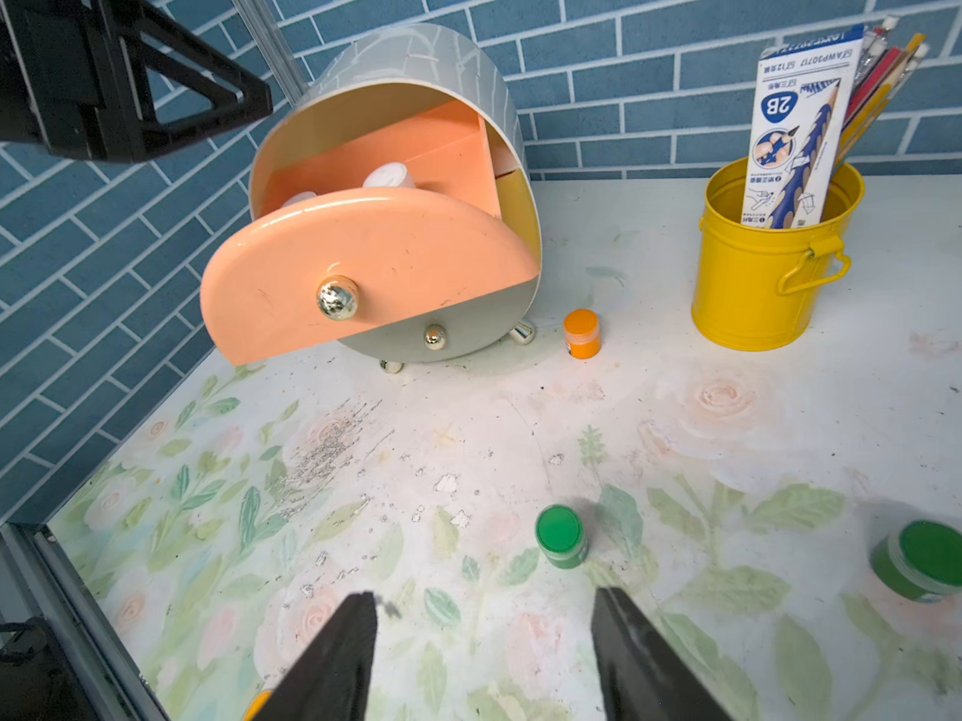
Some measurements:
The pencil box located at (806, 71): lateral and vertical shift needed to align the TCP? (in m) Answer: 0.197 to the right and 0.132 up
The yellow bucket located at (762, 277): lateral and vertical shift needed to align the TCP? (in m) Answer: 0.212 to the right and 0.014 up
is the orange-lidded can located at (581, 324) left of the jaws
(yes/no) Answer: No.
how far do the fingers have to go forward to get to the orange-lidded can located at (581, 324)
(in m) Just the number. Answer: 0.304
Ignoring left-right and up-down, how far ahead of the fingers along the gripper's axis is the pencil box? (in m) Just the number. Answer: 0.232
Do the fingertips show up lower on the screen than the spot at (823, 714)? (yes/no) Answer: No.
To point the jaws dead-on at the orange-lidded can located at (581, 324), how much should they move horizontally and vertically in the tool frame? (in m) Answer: 0.101 to the right and 0.045 down
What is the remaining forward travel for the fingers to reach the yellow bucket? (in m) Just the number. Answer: 0.238
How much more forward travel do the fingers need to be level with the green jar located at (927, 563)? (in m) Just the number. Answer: 0.091
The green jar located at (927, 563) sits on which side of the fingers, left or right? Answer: right
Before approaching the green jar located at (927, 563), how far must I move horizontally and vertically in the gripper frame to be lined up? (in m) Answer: 0.241 to the right and 0.092 down
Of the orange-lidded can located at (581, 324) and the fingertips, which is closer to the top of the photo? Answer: The orange-lidded can located at (581, 324).
